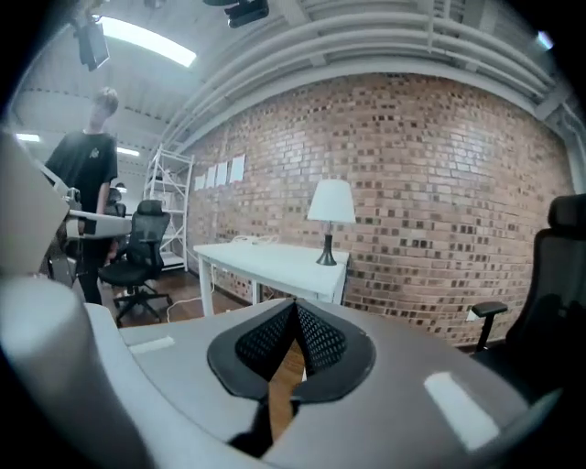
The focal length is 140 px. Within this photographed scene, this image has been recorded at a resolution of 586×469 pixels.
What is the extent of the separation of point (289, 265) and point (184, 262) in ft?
7.838

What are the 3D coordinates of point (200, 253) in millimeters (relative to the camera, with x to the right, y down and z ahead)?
(-541, 130, 687)

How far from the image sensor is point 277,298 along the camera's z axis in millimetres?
1171

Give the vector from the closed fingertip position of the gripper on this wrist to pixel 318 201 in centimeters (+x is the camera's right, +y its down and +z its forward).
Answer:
(10.5, -17.7, 45.6)

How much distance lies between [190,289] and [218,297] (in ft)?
1.487

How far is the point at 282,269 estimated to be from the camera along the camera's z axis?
504 mm

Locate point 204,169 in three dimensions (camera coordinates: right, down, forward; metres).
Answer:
(-1.355, -0.911, 1.746)

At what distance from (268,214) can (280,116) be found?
101.3 cm

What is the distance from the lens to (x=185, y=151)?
2216 millimetres

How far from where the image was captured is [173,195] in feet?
7.487

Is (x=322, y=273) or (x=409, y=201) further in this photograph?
(x=409, y=201)

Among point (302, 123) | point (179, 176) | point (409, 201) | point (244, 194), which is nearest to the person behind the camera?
point (409, 201)

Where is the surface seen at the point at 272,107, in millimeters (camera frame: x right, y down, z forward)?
(-246, -1348, 1196)

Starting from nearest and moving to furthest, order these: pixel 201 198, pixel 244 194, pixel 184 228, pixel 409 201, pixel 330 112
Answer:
pixel 409 201, pixel 330 112, pixel 244 194, pixel 201 198, pixel 184 228

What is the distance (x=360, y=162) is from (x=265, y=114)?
1.174 metres

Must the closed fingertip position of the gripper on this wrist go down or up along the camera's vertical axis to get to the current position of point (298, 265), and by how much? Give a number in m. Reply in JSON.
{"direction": "down", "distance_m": 0.097}

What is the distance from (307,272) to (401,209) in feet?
2.468

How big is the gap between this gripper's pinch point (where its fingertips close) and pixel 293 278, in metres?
0.343

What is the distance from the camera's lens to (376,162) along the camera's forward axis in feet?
2.647

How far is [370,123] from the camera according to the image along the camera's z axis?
31.42 inches

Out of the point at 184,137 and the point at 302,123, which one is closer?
the point at 302,123

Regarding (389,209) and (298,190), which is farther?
(298,190)

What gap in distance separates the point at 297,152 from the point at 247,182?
58.8 cm

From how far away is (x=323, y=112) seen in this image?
954 mm

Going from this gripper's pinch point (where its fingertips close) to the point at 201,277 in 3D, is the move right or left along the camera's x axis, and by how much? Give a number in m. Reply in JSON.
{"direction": "left", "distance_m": 0.573}

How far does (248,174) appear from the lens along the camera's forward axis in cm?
132.3

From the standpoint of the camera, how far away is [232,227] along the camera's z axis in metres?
1.432
